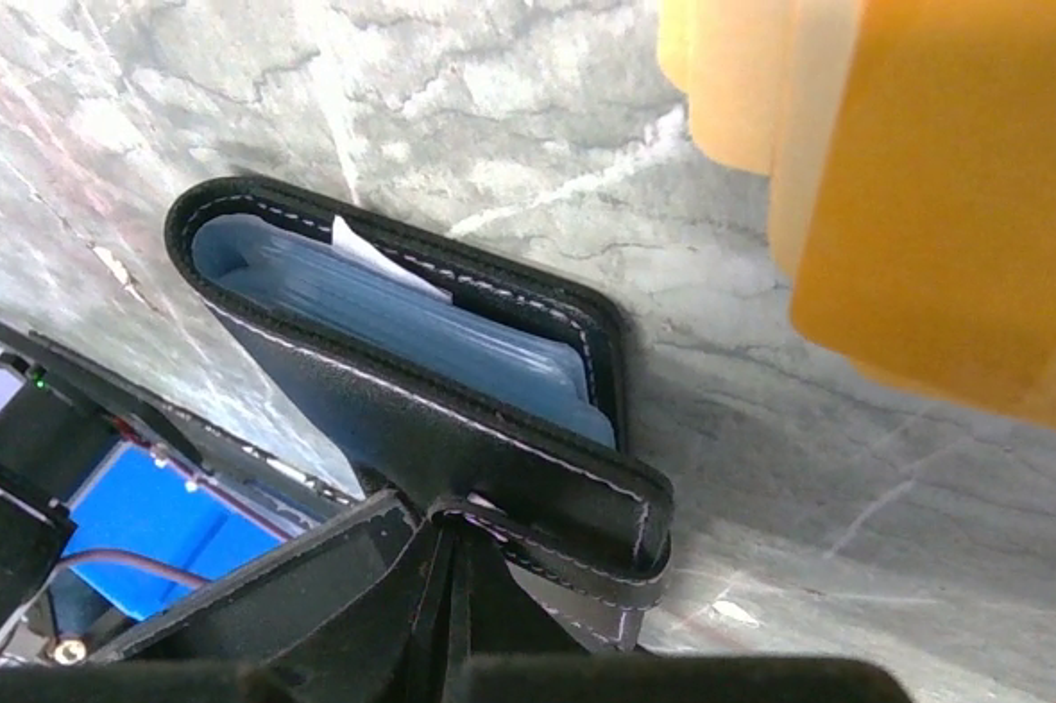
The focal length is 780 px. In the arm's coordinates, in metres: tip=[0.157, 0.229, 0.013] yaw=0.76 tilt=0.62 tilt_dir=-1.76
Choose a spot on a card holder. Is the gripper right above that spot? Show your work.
Card holder: at (570, 501)
Where the gripper would land: (499, 462)
Offset right in the image ≈ 0.018 m
Offset up in the image ≈ 0.039 m, ignoring height (the point only appears below the landing spot because of the viewpoint)
Image right, in the arm's axes = (cos(yaw), sin(yaw)) = (cos(0.76), sin(0.76)) = (0.725, 0.689)
Image up, in the arm's axes = (-sin(yaw), cos(yaw)) = (-0.689, 0.725)
Move = offset right × image right + offset up × image up = 0.018 × (0.725, 0.689) + 0.039 × (-0.689, 0.725) = (-0.014, 0.041) m
Target = tip + move = (0.157, 0.229) + (-0.014, 0.041) = (0.143, 0.270) m
Distance to move = √((-0.014)² + 0.041²) = 0.043 m
Lined up (within 0.02 m)? 0.043 ≥ 0.02, so no
